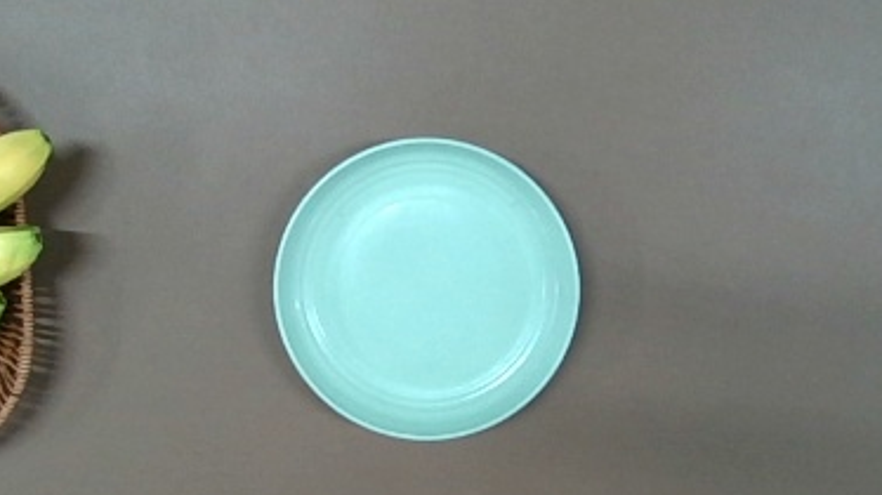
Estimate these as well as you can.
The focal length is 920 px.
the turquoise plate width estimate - 198 mm
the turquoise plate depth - 612 mm
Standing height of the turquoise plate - 19 mm
